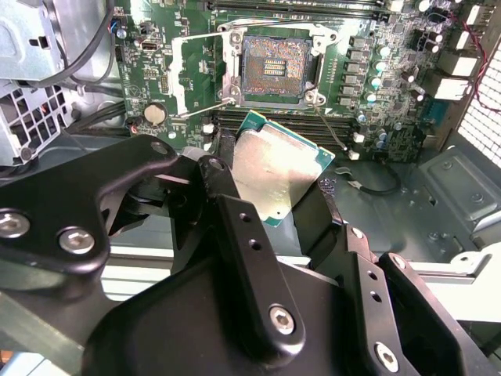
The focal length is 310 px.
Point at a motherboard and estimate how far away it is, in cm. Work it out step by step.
Position in the image: (369, 70)
Endpoints: (121, 81), (471, 81)
Size in pixels = 471 - 121 = 350 px
True size ≈ 30.6 cm
Distance from the camera = focal length · true size / size in pixels = 310 · 30.6 / 350 = 27.1 cm
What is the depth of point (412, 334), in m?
0.09
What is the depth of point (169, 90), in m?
0.29
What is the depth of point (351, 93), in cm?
28.8
